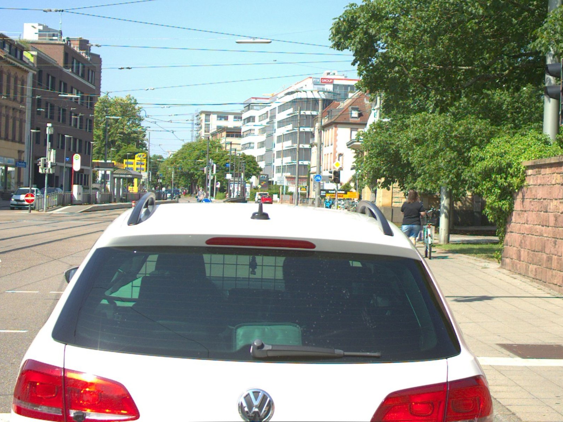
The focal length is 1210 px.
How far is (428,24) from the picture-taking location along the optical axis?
83.3 ft

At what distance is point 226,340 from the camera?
3826 mm

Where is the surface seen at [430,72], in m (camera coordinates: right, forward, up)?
(3.69, 29.83, 3.40)

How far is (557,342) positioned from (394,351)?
28.8ft

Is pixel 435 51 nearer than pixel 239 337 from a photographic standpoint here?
No

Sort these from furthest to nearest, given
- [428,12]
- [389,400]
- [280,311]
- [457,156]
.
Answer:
[457,156] → [428,12] → [280,311] → [389,400]

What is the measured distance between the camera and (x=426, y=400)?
3.69 meters

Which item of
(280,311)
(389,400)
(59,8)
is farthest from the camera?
(59,8)

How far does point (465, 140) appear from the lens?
127 feet

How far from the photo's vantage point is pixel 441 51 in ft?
83.5

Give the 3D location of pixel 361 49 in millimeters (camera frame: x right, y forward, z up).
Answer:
(1836, 27490, 3659)

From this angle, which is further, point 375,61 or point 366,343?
point 375,61

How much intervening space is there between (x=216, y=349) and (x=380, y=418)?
0.55 metres

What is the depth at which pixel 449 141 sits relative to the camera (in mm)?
41207

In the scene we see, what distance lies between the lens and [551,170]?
65.4 feet

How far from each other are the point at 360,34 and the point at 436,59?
3.01 metres

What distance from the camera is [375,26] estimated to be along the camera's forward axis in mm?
27606

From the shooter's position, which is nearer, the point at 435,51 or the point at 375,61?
the point at 435,51

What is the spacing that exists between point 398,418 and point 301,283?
20.4 inches

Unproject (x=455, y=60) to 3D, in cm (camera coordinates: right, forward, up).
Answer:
(383, 2651, 329)

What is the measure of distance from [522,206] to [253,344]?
62.1 feet

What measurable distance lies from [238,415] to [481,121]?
35.5m

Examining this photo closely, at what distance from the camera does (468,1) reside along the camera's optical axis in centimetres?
2569
